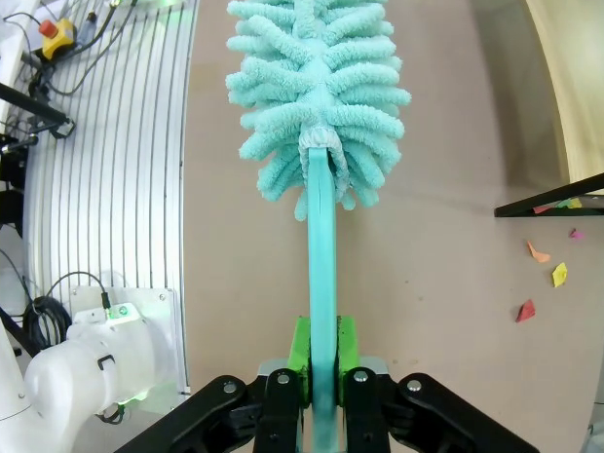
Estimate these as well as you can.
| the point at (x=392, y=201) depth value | 0.40 m |
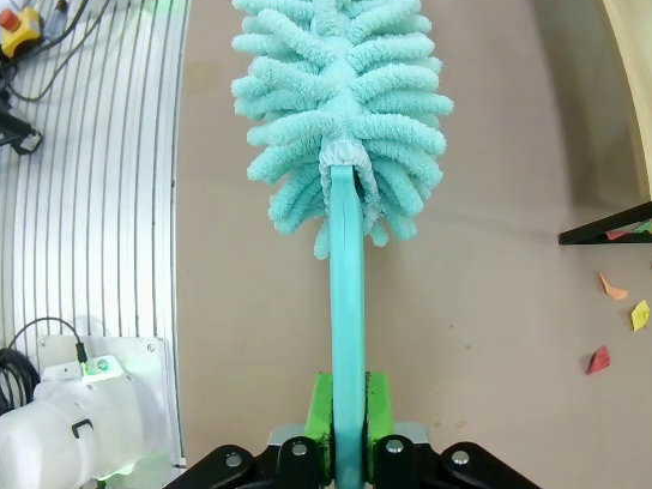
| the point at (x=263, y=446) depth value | 0.40 m |
